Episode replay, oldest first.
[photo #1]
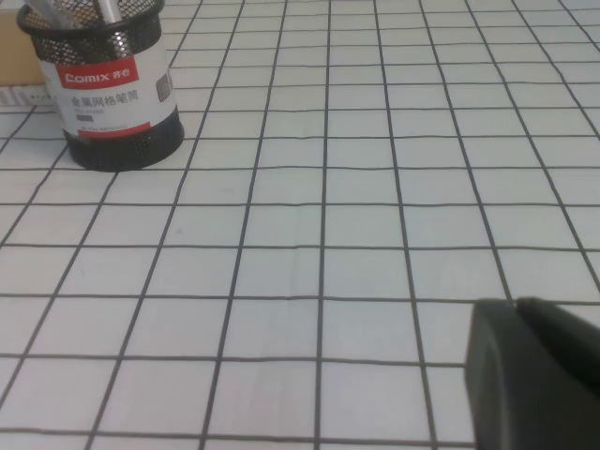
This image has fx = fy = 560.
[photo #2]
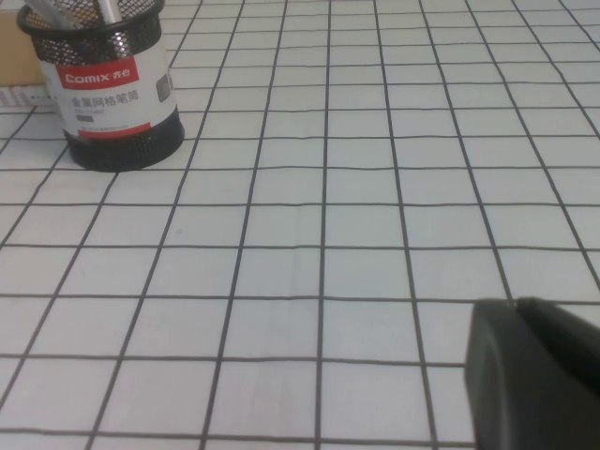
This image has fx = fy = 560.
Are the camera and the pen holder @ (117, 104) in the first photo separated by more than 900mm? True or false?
False.
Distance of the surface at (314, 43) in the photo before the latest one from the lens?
The surface at (314, 43) in the photo before the latest one appears at a camera distance of 540mm.
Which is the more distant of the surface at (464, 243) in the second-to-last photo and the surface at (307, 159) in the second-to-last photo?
Comparing how far the surface at (464, 243) in the second-to-last photo and the surface at (307, 159) in the second-to-last photo are from the camera, the farther is the surface at (307, 159) in the second-to-last photo.
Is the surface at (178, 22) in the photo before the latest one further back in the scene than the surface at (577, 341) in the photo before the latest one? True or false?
True.
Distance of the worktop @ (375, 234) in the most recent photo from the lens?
Relative to the camera, the worktop @ (375, 234) in the most recent photo sits at a depth of 333mm.
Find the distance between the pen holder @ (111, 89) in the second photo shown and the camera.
The pen holder @ (111, 89) in the second photo shown appears at a camera distance of 357mm.
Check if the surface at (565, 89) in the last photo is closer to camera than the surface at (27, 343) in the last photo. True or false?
False.
